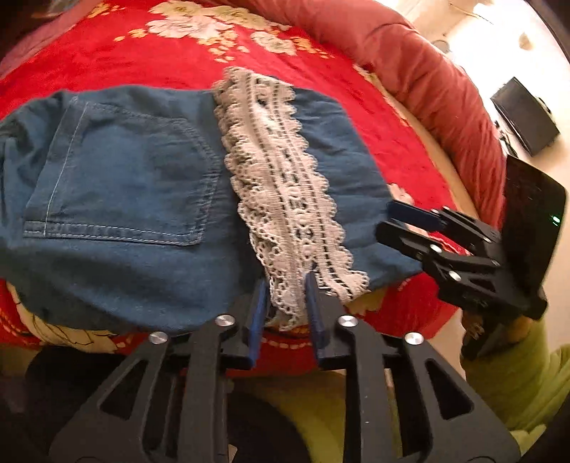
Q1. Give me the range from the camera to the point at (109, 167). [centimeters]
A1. About 9.3 centimeters.

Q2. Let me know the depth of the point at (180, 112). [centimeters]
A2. About 13.8 centimeters.

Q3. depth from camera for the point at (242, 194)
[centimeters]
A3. About 13.4 centimeters.

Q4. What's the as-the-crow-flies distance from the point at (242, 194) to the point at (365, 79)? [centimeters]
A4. About 56.9 centimeters.

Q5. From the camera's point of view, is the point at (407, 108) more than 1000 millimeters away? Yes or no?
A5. No.

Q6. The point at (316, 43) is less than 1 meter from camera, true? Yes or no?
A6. Yes.

